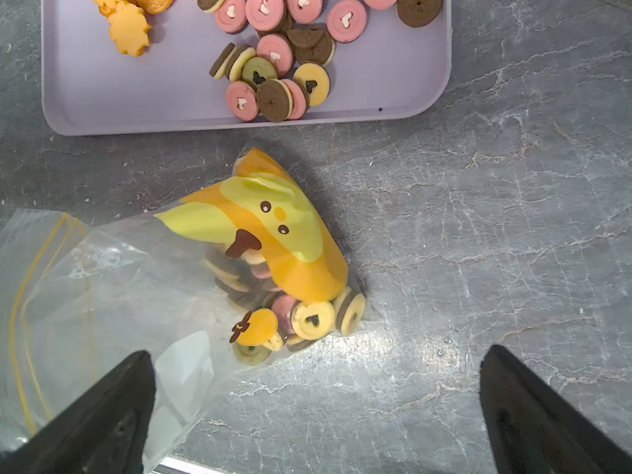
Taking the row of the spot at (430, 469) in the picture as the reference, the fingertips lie above it.
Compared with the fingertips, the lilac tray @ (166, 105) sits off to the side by 13.9 cm left.
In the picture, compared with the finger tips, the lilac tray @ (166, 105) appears higher.
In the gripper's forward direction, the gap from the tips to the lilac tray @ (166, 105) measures 24.3 cm.
